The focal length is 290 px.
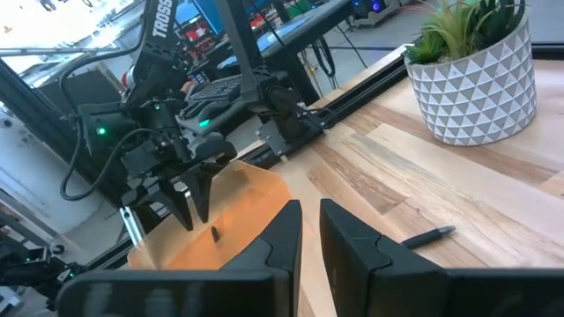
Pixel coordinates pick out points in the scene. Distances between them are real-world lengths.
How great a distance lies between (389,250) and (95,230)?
4216 mm

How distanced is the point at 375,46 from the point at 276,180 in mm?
3453

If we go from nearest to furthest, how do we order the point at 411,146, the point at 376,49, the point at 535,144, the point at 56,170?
the point at 535,144 < the point at 411,146 < the point at 376,49 < the point at 56,170

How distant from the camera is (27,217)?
3482 mm

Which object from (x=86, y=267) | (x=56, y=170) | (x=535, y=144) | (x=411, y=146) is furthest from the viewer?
(x=56, y=170)

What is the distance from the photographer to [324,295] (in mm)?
318

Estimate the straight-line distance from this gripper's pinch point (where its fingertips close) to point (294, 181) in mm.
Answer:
425

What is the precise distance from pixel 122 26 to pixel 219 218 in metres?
5.01

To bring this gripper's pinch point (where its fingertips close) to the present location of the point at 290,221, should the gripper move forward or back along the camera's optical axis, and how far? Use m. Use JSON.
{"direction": "back", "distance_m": 0.025}

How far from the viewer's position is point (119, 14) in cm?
433.6

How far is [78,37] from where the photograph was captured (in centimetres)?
412.9

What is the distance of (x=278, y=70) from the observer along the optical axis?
98.6 cm

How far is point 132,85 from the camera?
0.42m

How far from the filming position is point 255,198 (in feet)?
1.78

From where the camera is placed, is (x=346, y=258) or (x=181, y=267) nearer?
(x=346, y=258)

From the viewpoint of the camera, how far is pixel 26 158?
353.3 centimetres

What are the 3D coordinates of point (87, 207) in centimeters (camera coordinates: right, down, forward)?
(-271.4, 66.5, 394.3)

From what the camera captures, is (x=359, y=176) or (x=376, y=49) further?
(x=376, y=49)

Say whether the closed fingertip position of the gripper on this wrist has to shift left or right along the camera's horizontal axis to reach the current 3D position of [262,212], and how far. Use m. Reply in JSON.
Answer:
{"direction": "left", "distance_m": 0.040}

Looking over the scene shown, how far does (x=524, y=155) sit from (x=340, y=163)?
0.824 ft

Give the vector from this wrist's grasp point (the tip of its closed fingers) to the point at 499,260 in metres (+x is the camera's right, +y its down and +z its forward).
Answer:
(0.186, 0.073, 0.148)

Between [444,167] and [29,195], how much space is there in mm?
4703

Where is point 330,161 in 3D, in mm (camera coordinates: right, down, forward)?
(86, 4, 526)

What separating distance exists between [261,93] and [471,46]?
0.34 meters

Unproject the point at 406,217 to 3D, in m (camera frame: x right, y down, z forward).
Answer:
(0.149, 0.070, 0.344)

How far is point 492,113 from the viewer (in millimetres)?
340

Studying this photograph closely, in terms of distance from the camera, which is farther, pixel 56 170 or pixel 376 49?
pixel 56 170
